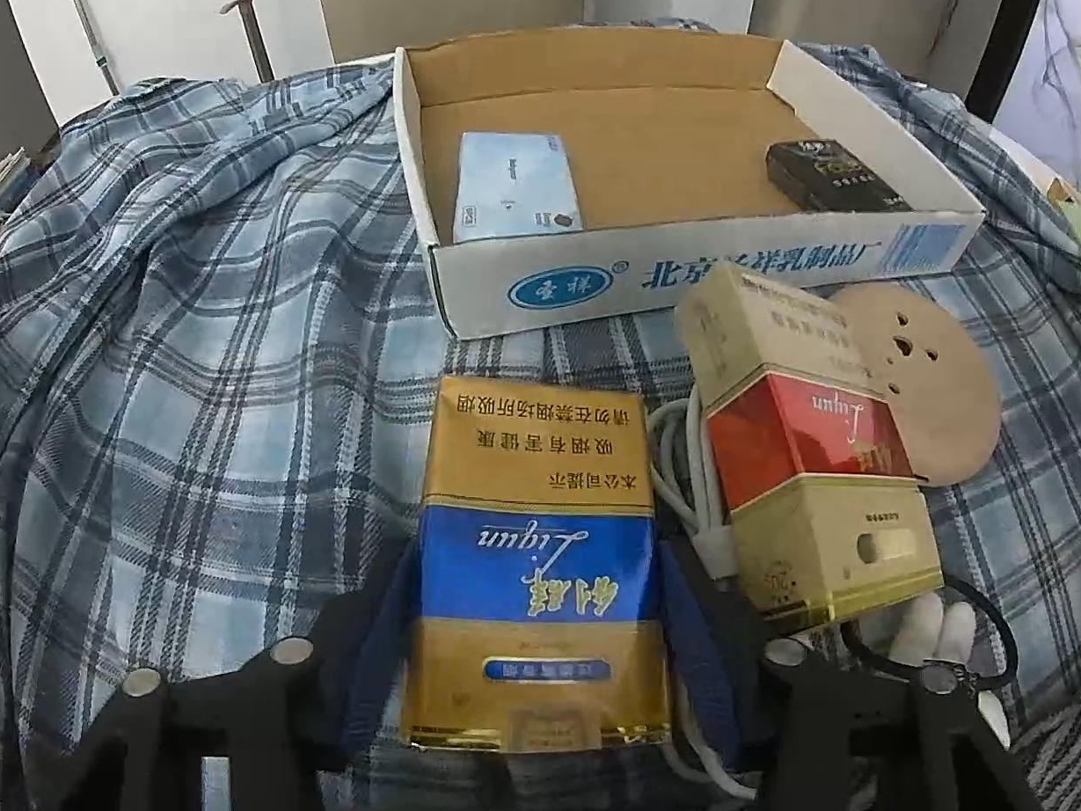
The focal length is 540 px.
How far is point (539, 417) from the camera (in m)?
0.126
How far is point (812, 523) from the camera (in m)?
0.092
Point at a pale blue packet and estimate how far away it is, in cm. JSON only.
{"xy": [516, 180], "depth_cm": 17.7}
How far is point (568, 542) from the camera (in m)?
0.112
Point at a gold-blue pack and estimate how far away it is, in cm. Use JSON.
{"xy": [536, 633], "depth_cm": 10.2}
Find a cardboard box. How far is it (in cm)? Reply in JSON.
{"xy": [668, 120], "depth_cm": 25.6}
